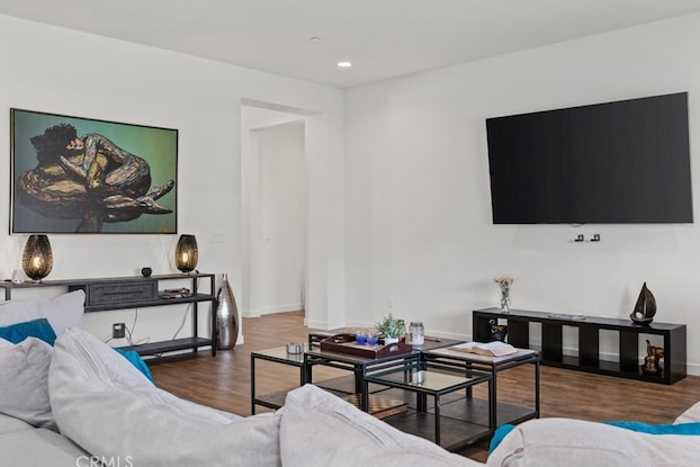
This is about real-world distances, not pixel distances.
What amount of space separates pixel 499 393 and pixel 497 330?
1.36 metres

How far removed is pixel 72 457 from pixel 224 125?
5133mm

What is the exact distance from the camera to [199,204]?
20.0 feet

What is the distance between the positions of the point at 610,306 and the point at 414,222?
2178mm

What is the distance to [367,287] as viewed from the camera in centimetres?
723

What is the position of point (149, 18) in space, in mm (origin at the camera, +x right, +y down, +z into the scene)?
(-1557, -1666, 5010)

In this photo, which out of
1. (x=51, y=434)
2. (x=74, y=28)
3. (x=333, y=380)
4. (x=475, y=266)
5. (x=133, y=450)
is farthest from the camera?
(x=475, y=266)

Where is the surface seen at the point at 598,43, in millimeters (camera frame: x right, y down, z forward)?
(2091, -1603, 5435)

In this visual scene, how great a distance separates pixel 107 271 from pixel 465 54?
3762 millimetres

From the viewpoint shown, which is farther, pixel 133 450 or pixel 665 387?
pixel 665 387

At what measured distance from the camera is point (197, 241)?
6075 millimetres

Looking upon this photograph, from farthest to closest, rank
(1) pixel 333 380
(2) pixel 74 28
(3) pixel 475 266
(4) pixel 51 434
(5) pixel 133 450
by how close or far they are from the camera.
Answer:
1. (3) pixel 475 266
2. (2) pixel 74 28
3. (1) pixel 333 380
4. (4) pixel 51 434
5. (5) pixel 133 450

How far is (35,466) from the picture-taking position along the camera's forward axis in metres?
1.41

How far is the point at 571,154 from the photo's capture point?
543 centimetres

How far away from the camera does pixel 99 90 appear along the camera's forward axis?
17.8 feet

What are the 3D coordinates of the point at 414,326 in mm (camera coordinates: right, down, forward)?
(389, 562, 3888)

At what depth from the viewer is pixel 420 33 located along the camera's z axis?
17.7 feet

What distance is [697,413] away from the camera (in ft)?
5.91

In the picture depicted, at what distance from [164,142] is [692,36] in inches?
174

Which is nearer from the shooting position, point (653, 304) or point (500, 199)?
point (653, 304)

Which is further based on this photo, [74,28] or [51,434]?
[74,28]

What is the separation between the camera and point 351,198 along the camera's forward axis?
7382 mm

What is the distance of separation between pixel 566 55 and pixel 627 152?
1097 mm
